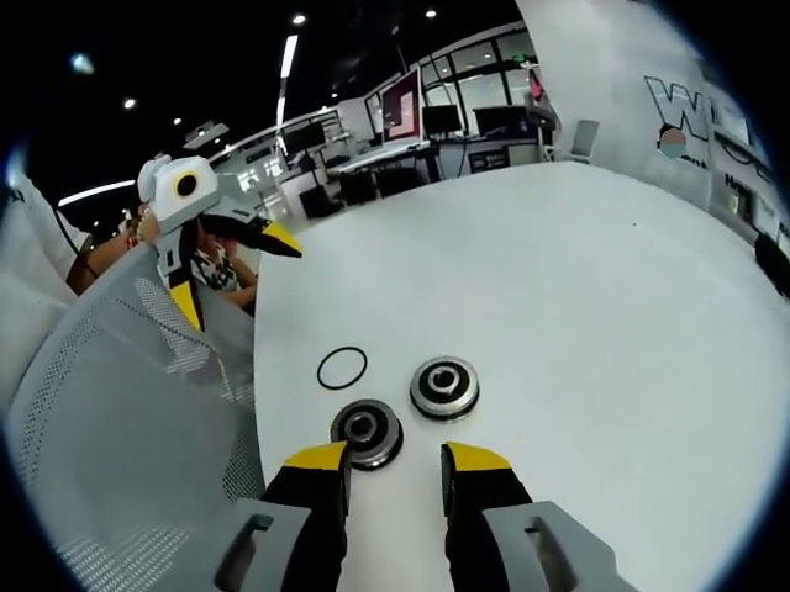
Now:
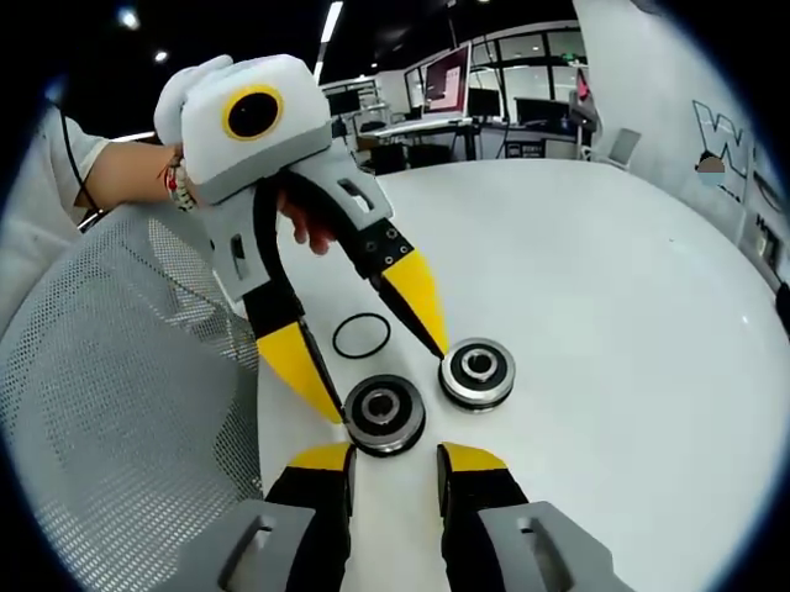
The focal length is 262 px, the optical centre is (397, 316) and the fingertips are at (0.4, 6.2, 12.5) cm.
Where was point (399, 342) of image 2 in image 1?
[374, 369]
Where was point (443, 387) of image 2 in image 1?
[415, 404]
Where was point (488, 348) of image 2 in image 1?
[450, 364]
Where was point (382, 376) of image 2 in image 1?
[361, 401]
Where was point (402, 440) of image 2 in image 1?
[383, 453]
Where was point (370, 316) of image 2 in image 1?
[348, 349]
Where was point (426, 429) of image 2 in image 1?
[404, 443]
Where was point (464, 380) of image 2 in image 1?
[432, 396]
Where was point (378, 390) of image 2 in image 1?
[358, 413]
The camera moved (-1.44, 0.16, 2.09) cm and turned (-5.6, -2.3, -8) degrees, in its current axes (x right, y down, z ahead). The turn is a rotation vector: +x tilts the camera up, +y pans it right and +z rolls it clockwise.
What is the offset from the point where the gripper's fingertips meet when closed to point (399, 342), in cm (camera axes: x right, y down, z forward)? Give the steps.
Match in image 1: (374, 369)
Lens distortion: small
With the camera's turn undone = (374, 369) rotated by (5.6, 2.3, 8) degrees = (380, 340)
Parallax in x = 380 − 399 = -19 px
Pixels from centre = 380 − 397 = -17 px
Depth = (focal length × move right − pixels from centre × move ahead) ÷ parallax = (262 × (-1.44) − (-17) × 2.09) ÷ (-19) = (-377.28 − (-35.53)) ÷ (-19) = -341.75 ÷ (-19) = 18.0 cm
Right of the camera = (x − centre x) × depth ÷ focal length = (399 − 397) × 18.0 ÷ 262 = 0.1 cm
Down from the camera = (y − centre y) × depth ÷ focal length = (342 − 316) × 18.0 ÷ 262 = 1.8 cm
Offset = (right, down, depth) − fingertips = (0.1, 1.8, 18.0) − (0.4, 6.2, 12.5) = (-0.3, -4.4, 5.5) cm
Between the fingers? no
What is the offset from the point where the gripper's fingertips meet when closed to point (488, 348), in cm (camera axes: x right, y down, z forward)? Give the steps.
Match in image 1: (450, 364)
Lens distortion: too large to triangulate
Depth ≈ 14.2 cm
Right of the camera ≈ 5.2 cm
Down from the camera ≈ 1.8 cm
Offset = (right, down, depth) − fingertips = (5.2, 1.8, 14.2) − (0.4, 6.2, 12.5) = (4.8, -4.4, 1.7) cm
Between the fingers? no
